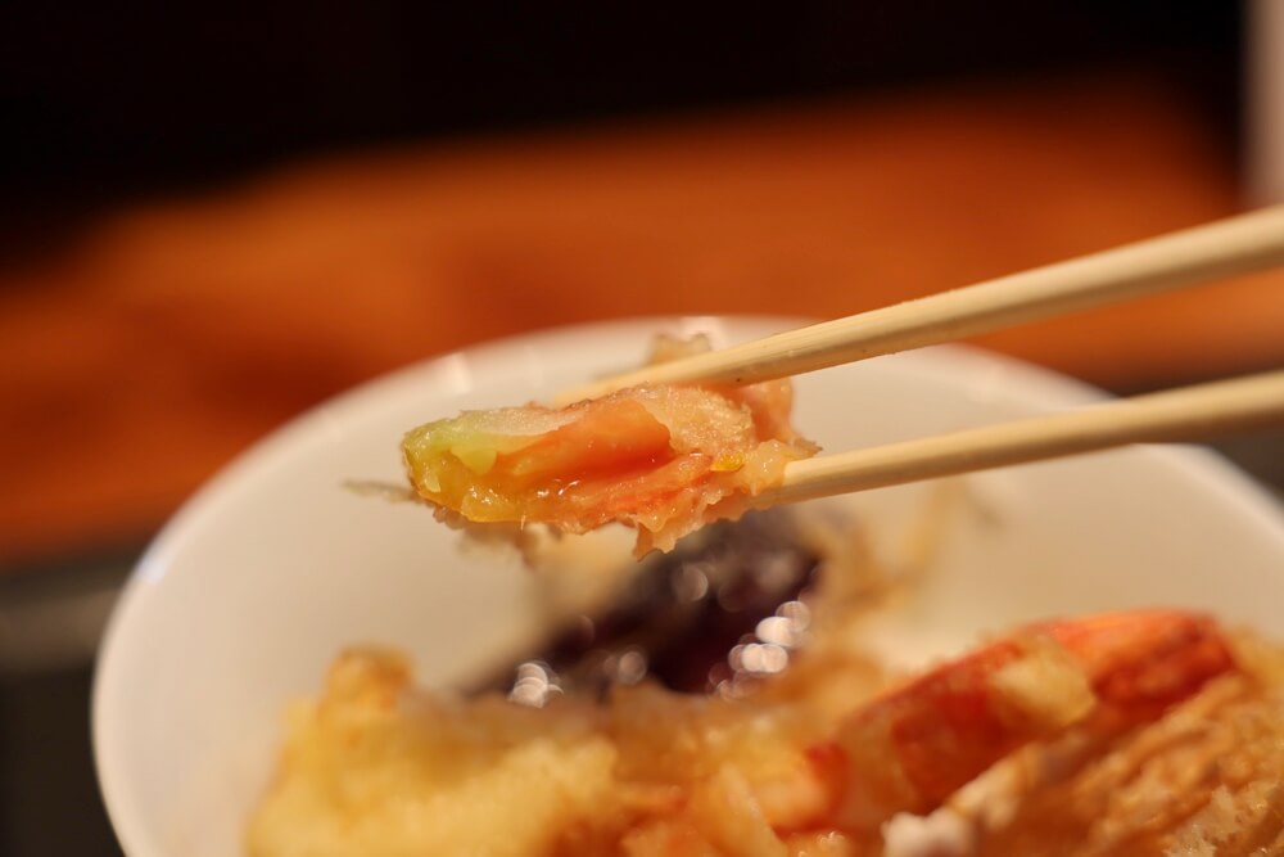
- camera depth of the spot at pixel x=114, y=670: 0.20 meters
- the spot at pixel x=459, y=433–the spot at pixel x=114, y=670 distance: 0.06 meters
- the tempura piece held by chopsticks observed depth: 0.17 meters
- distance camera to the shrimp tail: 0.19 meters
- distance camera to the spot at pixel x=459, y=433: 0.17 meters
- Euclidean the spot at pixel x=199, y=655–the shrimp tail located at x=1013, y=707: 0.10 meters
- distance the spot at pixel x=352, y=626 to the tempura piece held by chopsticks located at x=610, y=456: 0.08 meters
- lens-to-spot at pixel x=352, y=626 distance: 0.24 meters
